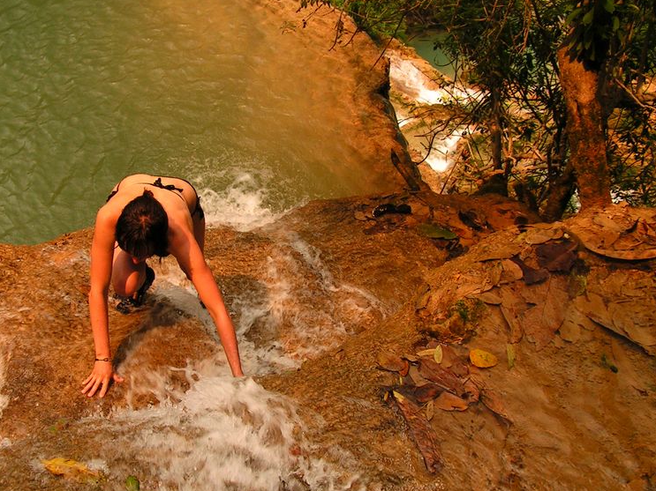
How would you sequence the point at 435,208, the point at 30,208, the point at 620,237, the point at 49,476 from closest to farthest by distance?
the point at 49,476, the point at 620,237, the point at 435,208, the point at 30,208

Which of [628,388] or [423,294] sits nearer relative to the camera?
[628,388]

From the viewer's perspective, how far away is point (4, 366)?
3145mm

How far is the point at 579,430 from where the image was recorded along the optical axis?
257 cm

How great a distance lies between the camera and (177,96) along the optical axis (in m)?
6.30

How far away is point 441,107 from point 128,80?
11.1 ft

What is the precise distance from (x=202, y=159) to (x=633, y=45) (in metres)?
3.56

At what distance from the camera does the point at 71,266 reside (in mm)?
3935

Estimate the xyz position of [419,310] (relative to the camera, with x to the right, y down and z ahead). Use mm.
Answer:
(453, 325, 3123)

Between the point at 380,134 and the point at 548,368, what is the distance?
3593 mm

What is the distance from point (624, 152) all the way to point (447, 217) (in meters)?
2.00

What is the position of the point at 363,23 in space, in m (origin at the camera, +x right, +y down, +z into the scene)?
(0.34, -2.14, 6.12)

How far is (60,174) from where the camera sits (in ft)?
18.7

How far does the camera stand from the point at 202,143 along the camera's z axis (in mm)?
5920

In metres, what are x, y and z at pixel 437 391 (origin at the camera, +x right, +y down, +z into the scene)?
(0.47, 0.63, 2.69)

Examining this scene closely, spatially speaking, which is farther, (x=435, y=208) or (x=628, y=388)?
(x=435, y=208)

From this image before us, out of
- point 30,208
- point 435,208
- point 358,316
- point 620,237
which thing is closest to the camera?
point 620,237

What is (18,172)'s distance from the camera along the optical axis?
18.7 ft

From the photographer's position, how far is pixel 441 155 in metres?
7.94

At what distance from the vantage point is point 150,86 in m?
6.37

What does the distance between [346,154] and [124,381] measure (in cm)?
340

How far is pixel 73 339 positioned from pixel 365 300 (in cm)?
173

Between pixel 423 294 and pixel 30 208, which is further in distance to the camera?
pixel 30 208
